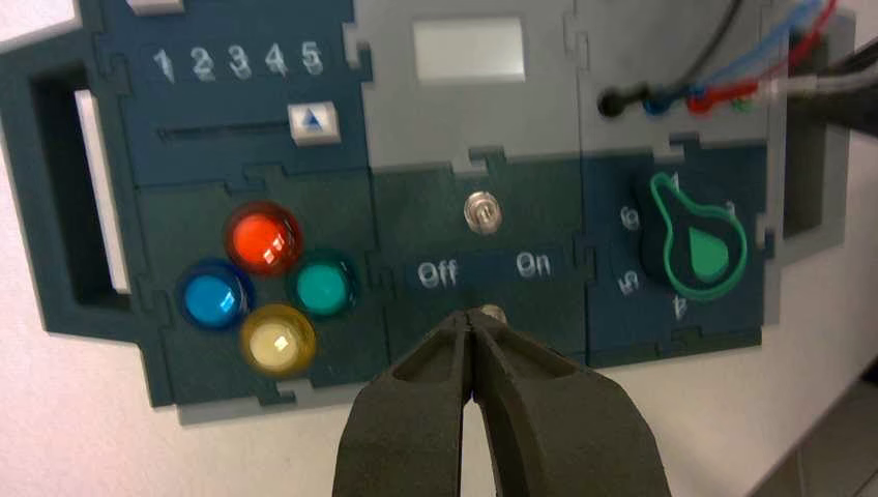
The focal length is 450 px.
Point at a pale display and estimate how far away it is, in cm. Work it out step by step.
Position in the image: (467, 49)
Edges: (414, 52), (523, 48)
Size in pixels = √((523 - 414)² + (52 - 48)²) = 109 px
Physical size ≈ 4.9 cm
Depth = focal length · physical size / size in pixels = 450 · 4.9 / 109 = 20.2 cm
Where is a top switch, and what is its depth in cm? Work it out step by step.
Position in the image: (483, 211)
Edges: (483, 191), (483, 234)
Size in pixels = 234 - 191 = 43 px
Physical size ≈ 2.0 cm
Depth = focal length · physical size / size in pixels = 450 · 2.0 / 43 = 20.9 cm
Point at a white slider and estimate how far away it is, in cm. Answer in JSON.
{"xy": [313, 121], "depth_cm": 18.2}
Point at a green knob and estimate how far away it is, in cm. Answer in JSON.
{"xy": [703, 250], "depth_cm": 20.6}
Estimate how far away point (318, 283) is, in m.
0.196
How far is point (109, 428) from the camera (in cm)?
28.8
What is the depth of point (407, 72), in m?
0.198
